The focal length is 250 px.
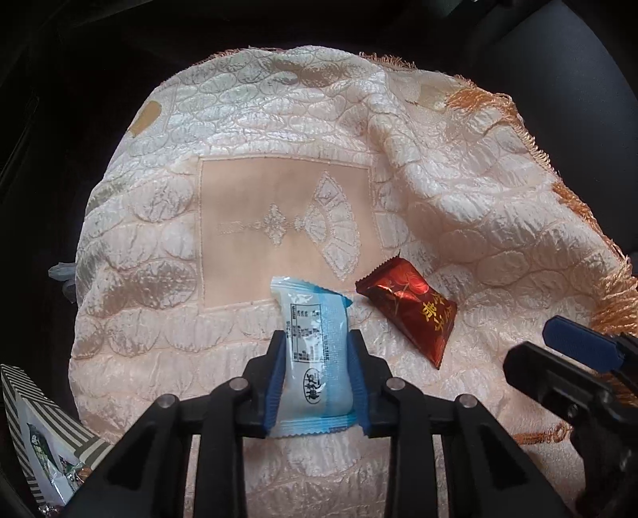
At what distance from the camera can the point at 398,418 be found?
64 millimetres

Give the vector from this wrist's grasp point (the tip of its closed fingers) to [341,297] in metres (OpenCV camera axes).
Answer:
(0.015, -0.021, 0.007)

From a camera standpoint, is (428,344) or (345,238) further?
(345,238)

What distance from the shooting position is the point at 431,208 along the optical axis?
0.144 m

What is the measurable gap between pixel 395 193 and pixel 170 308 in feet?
0.594

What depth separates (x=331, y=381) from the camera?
0.109 meters

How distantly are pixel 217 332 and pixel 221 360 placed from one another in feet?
0.054

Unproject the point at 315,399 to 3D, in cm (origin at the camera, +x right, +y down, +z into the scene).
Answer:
(0.0, 6.0, 10.5)

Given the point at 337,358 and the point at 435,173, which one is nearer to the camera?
the point at 337,358

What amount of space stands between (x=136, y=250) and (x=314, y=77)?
24.5 cm

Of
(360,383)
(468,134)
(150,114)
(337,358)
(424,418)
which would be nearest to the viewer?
(424,418)

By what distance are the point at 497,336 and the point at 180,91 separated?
39.2cm

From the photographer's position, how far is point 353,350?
107 millimetres

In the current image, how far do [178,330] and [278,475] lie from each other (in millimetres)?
97

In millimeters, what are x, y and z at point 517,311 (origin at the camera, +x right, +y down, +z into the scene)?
(145, 27, 130)

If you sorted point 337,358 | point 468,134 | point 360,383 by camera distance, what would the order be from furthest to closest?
point 468,134 > point 337,358 > point 360,383

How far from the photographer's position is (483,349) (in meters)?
0.139

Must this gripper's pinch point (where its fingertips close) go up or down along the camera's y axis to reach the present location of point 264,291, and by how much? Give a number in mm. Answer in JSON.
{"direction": "up", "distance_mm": 24}

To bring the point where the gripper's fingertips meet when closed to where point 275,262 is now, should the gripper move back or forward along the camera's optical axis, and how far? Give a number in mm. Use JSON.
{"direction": "forward", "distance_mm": 24}

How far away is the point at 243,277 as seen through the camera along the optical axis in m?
0.145

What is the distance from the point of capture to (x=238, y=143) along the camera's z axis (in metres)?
0.154

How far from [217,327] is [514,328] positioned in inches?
7.75

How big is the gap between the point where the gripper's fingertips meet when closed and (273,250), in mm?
62

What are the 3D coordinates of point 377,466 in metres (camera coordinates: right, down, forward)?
(0.032, 0.101, 0.095)

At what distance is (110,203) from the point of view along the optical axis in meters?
0.122

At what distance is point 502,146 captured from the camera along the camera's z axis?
13.5 centimetres
